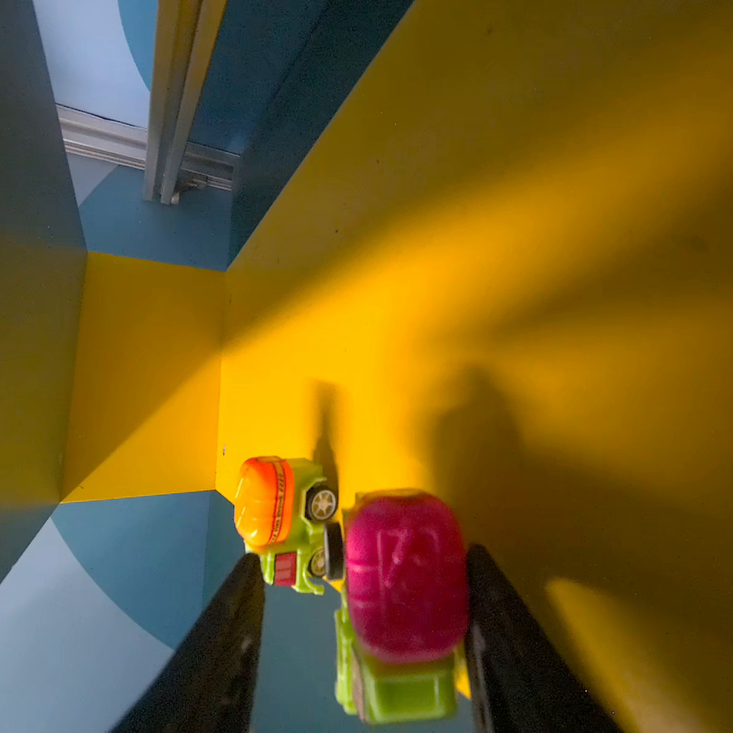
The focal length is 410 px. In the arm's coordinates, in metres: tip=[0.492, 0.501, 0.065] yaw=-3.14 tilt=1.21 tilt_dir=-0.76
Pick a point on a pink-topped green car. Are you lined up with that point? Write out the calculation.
Pink-topped green car: at (407, 572)
Spot straight below the gripper: (351, 579)
Error right in the image ~ 0.015 m
Error up in the image ~ 0.004 m
Image right, in the arm's axes = (cos(yaw), sin(yaw)) = (cos(-3.14), sin(-3.14)) = (-1.000, -0.002)
Image up, in the arm's axes = (-sin(yaw), cos(yaw)) = (0.002, -1.000)
Move = error right * image right + error up * image up = 0.015 * (-1.000, -0.002) + 0.004 * (0.002, -1.000) = (-0.015, -0.004) m
Goal = tip + move = (0.492, 0.501) + (-0.015, -0.004) = (0.477, 0.497) m
Length of the move = sqrt((-0.015)**2 + (-0.004)**2) = 0.016 m
Lined up (within 0.02 m)? 0.016 < 0.02, so yes
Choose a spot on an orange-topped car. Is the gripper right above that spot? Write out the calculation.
Orange-topped car: at (270, 508)
Spot straight below the gripper: (351, 579)
Error right in the image ~ -0.066 m
Error up in the image ~ 0.007 m
Image right, in the arm's axes = (cos(yaw), sin(yaw)) = (cos(-3.14), sin(-3.14)) = (-1.000, -0.002)
Image up, in the arm's axes = (-sin(yaw), cos(yaw)) = (0.002, -1.000)
Move = error right * image right + error up * image up = -0.066 * (-1.000, -0.002) + 0.007 * (0.002, -1.000) = (0.066, -0.007) m
Goal = tip + move = (0.492, 0.501) + (0.066, -0.007) = (0.558, 0.494) m
Length of the move = sqrt(0.066**2 + (-0.007)**2) = 0.066 m
Lined up (within 0.02 m)? 0.066 >= 0.02, so no
